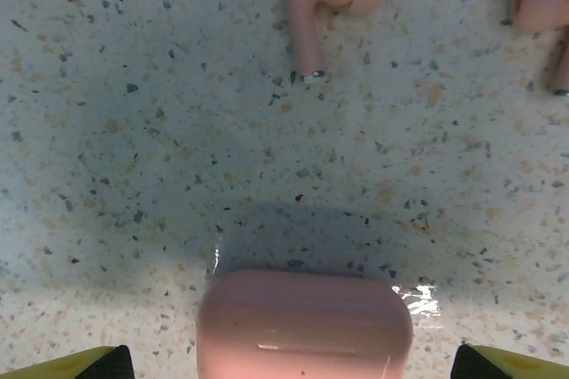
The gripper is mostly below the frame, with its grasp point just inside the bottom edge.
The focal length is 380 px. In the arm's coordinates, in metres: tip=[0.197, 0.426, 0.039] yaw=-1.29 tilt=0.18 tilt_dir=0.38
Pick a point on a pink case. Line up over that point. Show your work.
Pink case: pixel (304, 348)
Going straight down, the gripper lands at: (291, 352)
Offset right in the image ≈ 0.003 m
Offset up in the image ≈ 0.000 m
Image right, in the arm's axes = (cos(yaw), sin(yaw)) = (cos(-1.29), sin(-1.29)) = (0.277, -0.961)
Image up, in the arm's axes = (-sin(yaw), cos(yaw)) = (0.961, 0.277)
Move = offset right × image right + offset up × image up = 0.003 × (0.277, -0.961) + 0.000 × (0.961, 0.277) = (0.001, -0.003) m
New position = tip + move = (0.197, 0.426) + (0.001, -0.003) = (0.198, 0.423) m
Length of the move = √(0.001² + (-0.003)²) = 0.003 m
Lined up before moving (within 0.02 m)? 0.003 < 0.02, so yes
